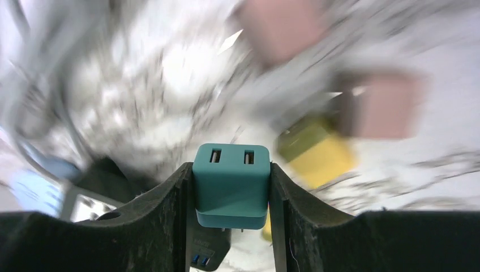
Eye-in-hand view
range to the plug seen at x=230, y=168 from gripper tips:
2 cm
